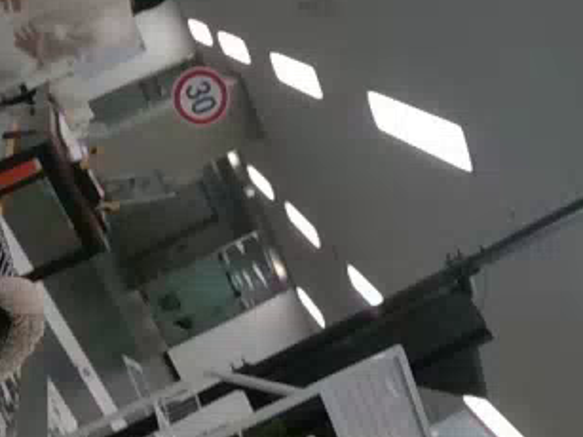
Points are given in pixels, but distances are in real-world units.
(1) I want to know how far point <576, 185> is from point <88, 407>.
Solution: Estimated: 3.81 metres.
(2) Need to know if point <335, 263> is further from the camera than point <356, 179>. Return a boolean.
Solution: true
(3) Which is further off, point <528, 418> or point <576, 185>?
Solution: Point <528, 418> is further.
